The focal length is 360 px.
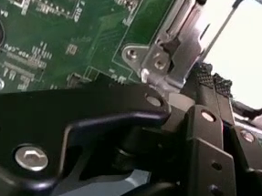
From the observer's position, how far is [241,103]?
169 mm

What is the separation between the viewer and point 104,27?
0.166 metres

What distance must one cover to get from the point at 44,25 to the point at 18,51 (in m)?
0.019

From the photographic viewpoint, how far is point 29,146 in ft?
0.253

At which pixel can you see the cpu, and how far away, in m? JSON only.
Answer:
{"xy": [260, 50], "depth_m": 0.153}

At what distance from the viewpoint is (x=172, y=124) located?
115 mm

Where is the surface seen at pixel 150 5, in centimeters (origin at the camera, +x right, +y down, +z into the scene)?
(0.9, -4.0, 15.8)

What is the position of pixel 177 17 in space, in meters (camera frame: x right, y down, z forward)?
(0.020, -0.034, 0.153)

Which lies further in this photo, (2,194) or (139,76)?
(139,76)

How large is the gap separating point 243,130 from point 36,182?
78 millimetres

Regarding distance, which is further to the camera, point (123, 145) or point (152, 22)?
point (152, 22)

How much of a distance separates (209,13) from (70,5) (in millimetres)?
60

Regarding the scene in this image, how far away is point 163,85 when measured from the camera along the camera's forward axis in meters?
0.171

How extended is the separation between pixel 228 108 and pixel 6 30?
0.106 meters

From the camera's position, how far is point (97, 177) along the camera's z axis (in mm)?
105

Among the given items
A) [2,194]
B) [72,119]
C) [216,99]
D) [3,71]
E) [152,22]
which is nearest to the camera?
[2,194]

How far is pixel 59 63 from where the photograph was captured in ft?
0.582

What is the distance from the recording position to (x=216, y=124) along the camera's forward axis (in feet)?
0.376
